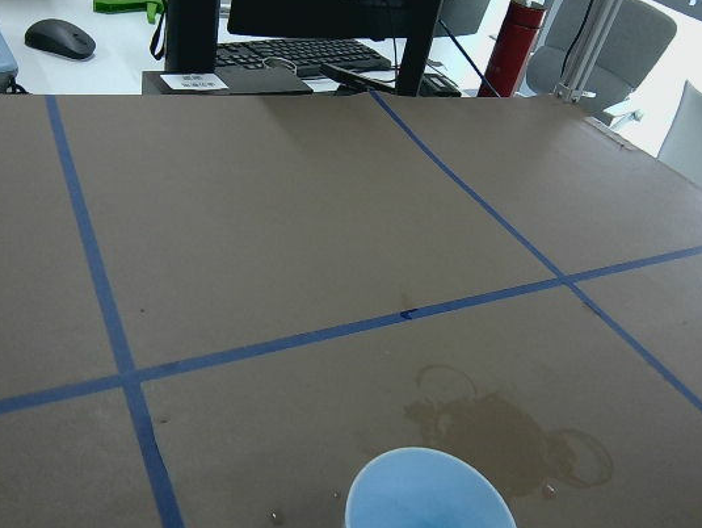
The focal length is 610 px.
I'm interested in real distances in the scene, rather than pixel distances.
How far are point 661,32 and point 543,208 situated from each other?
163.6 cm

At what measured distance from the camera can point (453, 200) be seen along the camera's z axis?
0.654 meters

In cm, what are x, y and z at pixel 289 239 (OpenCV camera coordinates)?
(-5.4, -2.1, 53.3)

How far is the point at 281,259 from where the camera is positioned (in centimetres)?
50.8

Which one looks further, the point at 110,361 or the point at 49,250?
the point at 49,250

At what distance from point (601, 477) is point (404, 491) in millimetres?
185

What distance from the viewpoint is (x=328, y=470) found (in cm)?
36.3

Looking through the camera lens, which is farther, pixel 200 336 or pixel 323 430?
pixel 200 336

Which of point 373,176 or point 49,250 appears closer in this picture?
point 49,250

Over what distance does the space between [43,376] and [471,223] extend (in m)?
0.413

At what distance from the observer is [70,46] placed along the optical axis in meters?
0.939

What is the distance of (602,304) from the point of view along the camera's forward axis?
561 millimetres

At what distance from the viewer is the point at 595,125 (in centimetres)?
94.7

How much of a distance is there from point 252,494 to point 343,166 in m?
0.398

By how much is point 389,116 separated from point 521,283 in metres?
0.336

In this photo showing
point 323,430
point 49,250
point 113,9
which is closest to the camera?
point 323,430

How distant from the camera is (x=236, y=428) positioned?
0.372 metres

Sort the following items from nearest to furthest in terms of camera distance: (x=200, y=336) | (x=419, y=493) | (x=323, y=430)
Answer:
(x=419, y=493) → (x=323, y=430) → (x=200, y=336)

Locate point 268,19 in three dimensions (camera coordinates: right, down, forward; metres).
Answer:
(-0.113, -0.334, 0.819)

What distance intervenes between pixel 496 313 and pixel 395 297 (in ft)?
0.293

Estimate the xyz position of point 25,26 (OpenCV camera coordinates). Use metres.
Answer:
(-0.539, -0.393, 1.005)

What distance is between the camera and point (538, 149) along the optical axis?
81.9 centimetres

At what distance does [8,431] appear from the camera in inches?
13.35
